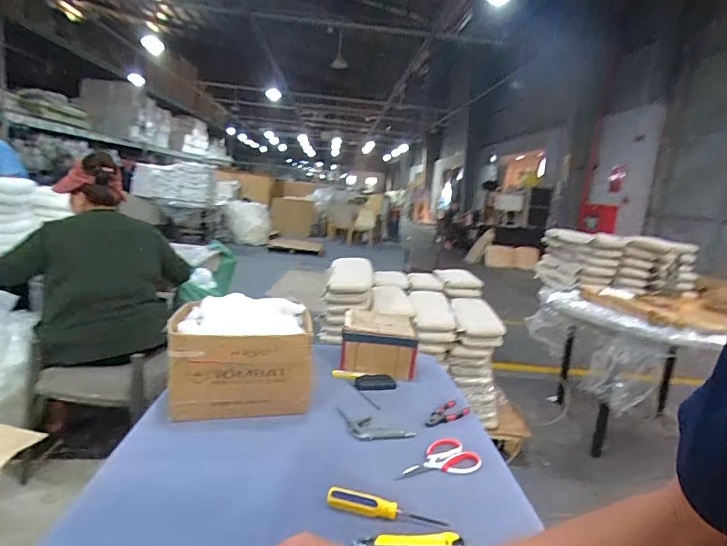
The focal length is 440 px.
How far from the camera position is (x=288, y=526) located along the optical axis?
2.246 feet

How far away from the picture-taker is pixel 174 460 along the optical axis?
799 mm

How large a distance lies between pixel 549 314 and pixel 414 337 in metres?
1.47

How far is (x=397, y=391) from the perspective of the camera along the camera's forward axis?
1.18 meters

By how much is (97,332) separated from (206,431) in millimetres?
1392

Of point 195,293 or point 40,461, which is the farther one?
point 195,293

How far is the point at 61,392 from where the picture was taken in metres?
1.71

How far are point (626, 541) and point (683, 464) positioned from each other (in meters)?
0.07

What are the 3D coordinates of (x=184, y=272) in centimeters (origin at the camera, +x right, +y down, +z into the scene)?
(-93.6, -0.4, 231.0)

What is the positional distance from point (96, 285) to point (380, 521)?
5.534 ft

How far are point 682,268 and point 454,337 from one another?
1.35 meters

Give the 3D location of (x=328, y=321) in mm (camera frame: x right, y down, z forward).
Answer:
(-173, 241, 2204)

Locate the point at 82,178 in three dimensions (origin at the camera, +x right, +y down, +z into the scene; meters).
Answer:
(-1.158, -0.388, 1.821)

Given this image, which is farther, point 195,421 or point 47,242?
point 47,242

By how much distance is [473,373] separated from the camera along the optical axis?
87.56 inches

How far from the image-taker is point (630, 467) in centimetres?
233.3

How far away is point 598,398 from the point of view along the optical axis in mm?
2208

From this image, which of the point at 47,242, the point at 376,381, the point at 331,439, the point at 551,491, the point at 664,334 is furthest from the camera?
the point at 551,491

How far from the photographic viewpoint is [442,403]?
1126mm

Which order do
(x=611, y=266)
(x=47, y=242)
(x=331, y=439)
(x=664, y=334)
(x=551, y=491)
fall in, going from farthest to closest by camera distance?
(x=611, y=266) → (x=551, y=491) → (x=664, y=334) → (x=47, y=242) → (x=331, y=439)

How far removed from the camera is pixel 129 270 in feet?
6.50

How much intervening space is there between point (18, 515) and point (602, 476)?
2.60 m

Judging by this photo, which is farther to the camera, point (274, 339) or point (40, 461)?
point (40, 461)
